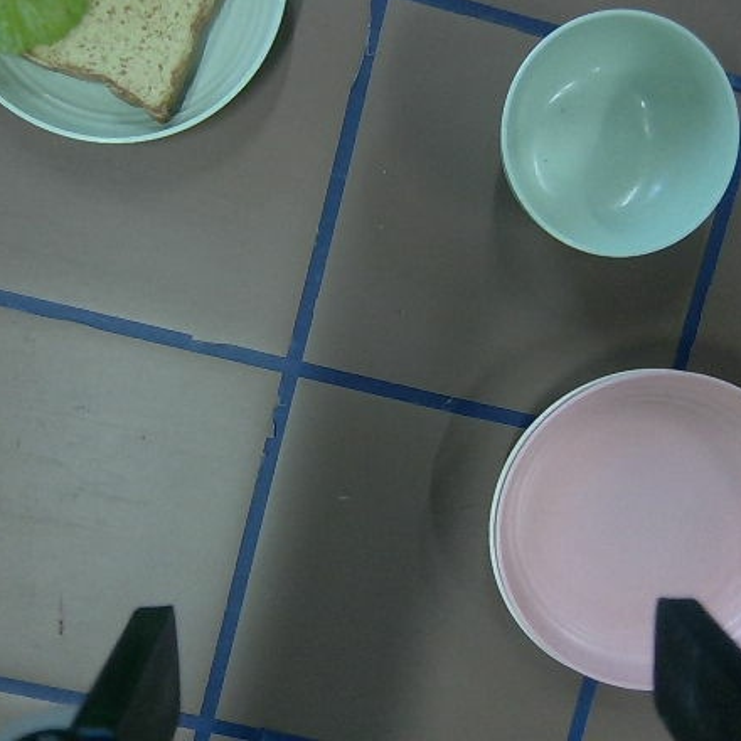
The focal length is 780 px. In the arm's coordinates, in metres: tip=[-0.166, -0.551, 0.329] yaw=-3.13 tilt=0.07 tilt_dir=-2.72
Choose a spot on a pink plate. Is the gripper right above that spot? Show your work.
Pink plate: at (657, 484)
Going straight down, the gripper lands at: (338, 389)
Offset right in the image ≈ 0.204 m
Offset up in the image ≈ -0.063 m
Image right, in the arm's axes = (cos(yaw), sin(yaw)) = (cos(-3.13), sin(-3.13)) = (-1.000, -0.012)
Image up, in the arm's axes = (-sin(yaw), cos(yaw)) = (0.012, -1.000)
Move = offset right · image right + offset up · image up = 0.204 · (-1.000, -0.012) + (-0.063) · (0.012, -1.000) = (-0.205, 0.061) m
Target = tip + move = (-0.166, -0.551) + (-0.205, 0.061) = (-0.371, -0.490) m
Distance to move = √((-0.205)² + 0.061²) = 0.214 m
Lined up (within 0.02 m)? 0.214 ≥ 0.02, so no
